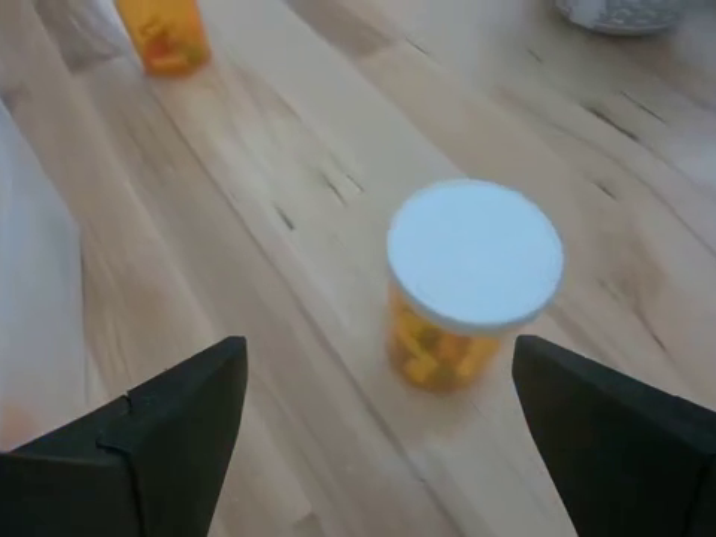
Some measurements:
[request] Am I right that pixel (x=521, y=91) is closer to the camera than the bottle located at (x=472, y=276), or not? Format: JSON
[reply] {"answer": false}
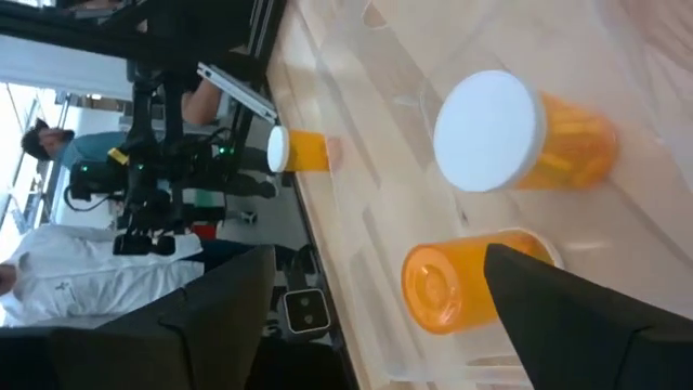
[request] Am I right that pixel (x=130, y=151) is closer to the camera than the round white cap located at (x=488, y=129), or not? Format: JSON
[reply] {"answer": false}
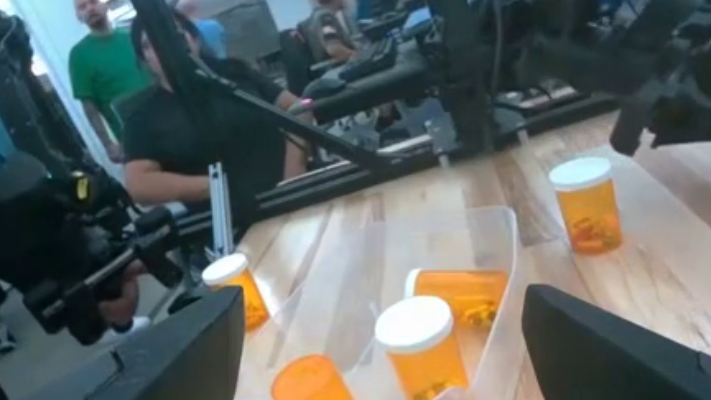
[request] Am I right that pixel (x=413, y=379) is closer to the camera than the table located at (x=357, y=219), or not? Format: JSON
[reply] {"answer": true}
